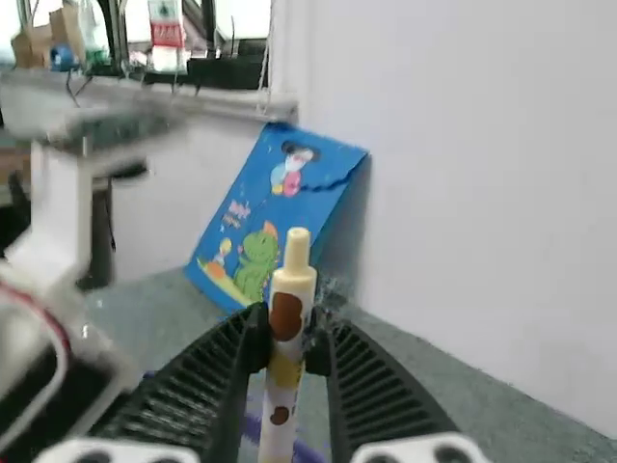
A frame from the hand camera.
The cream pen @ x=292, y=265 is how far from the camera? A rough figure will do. About 0.12 m
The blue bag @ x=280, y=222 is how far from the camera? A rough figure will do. About 0.54 m
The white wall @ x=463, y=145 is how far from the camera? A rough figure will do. About 0.46 m
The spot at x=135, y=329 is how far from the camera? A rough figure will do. About 0.53 m
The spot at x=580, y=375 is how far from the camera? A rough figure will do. About 0.41 m
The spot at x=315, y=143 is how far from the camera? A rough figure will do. About 0.57 m
